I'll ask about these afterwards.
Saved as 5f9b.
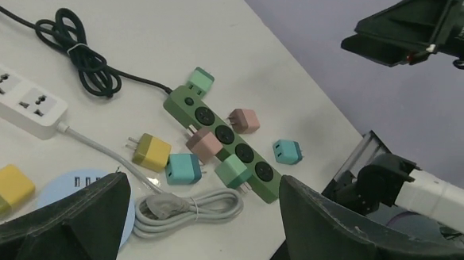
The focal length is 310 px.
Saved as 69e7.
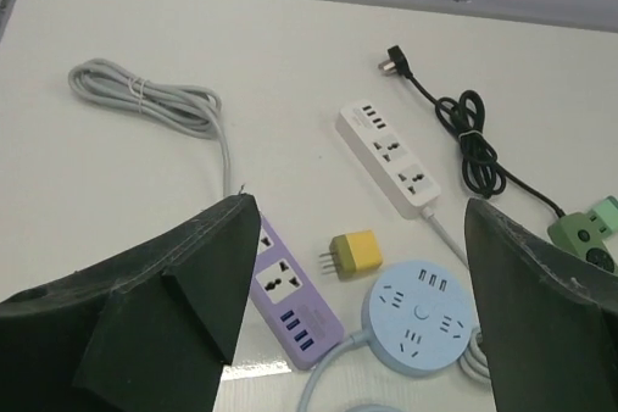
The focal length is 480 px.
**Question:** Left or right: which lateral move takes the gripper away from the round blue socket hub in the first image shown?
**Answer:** right

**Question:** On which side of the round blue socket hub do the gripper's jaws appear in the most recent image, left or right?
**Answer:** left

